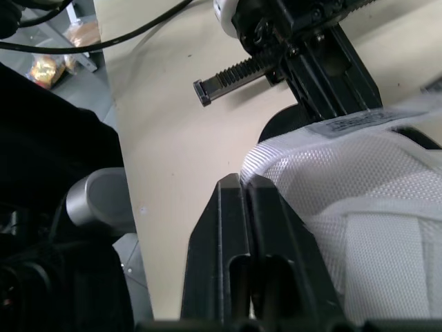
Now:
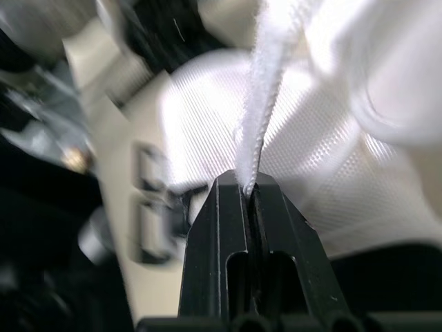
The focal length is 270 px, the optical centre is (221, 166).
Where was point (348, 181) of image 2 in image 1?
out of view
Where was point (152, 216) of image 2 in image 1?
hidden
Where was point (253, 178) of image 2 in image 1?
moved
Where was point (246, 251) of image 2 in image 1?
on the gripper
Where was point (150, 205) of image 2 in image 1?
hidden
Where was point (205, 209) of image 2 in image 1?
on the gripper
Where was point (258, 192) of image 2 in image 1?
on the gripper
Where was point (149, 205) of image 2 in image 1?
hidden
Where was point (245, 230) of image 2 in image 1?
on the gripper
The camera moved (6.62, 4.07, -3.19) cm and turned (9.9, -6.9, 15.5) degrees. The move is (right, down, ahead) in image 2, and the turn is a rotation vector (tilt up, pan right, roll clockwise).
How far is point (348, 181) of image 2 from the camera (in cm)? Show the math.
In image 1: out of view, so can't triangulate
Depth ≈ 10.0 cm
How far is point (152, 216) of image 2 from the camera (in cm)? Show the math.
In image 1: hidden, so can't triangulate
Depth ≈ 18.6 cm
